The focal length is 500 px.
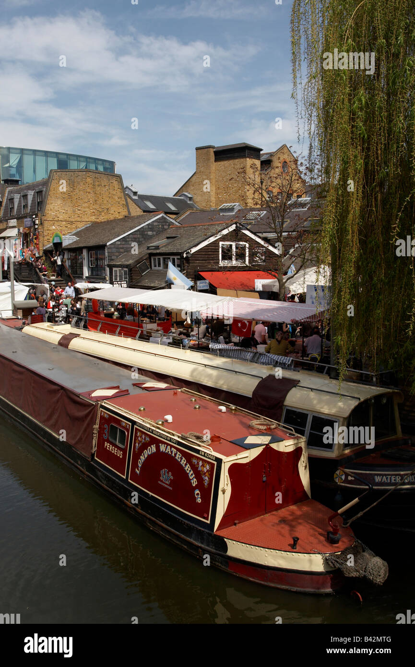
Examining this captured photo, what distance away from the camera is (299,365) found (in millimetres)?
14773

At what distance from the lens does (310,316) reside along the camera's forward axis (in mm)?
14453

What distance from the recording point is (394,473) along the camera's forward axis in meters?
9.58

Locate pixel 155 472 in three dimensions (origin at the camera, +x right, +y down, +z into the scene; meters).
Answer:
(-1.02, 2.73, 9.88)

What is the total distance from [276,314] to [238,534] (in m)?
7.83

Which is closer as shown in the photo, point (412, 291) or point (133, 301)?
point (412, 291)

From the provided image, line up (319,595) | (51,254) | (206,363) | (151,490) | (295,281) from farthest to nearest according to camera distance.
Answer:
(51,254) > (295,281) > (206,363) > (151,490) > (319,595)

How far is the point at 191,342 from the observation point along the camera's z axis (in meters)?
17.6

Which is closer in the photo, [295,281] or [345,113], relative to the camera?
[345,113]

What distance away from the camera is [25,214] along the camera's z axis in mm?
43688

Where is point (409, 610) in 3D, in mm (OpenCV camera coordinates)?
(3292, 4527, 8234)

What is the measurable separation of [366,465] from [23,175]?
75.8m

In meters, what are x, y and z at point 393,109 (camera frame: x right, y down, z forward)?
(3.30, -3.97, 8.93)

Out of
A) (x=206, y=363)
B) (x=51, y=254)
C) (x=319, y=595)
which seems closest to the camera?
(x=319, y=595)

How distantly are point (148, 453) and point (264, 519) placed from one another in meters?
2.55

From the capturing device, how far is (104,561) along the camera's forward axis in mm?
9477

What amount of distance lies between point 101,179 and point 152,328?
27620mm

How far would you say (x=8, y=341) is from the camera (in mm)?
18641

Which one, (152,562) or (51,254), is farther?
(51,254)

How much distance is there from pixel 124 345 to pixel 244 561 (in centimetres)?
1016

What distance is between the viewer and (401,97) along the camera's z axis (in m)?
8.73

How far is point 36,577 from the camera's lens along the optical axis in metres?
8.89
